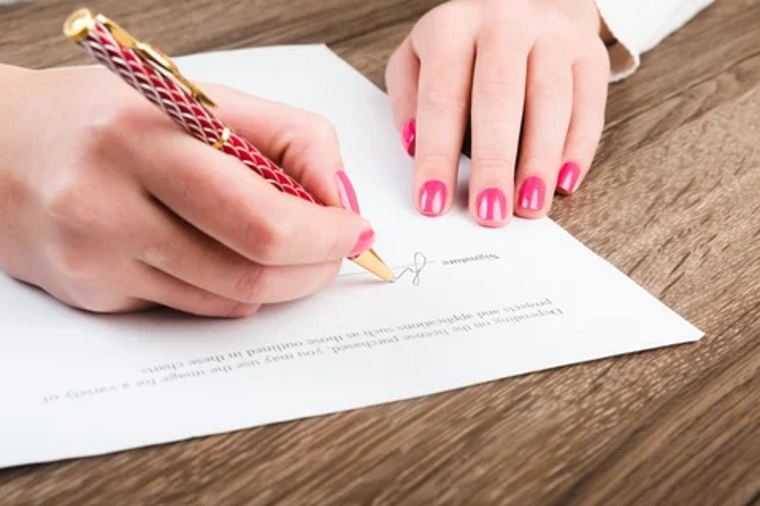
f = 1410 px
the ballpoint pen physical width	1 cm.
the white paper document observed depth	42 cm.
depth reading for the ballpoint pen	39 cm.
spatial distance the ballpoint pen near 184,103 to the white paper document near 280,351	8 cm.
the ballpoint pen max extent	11 cm.
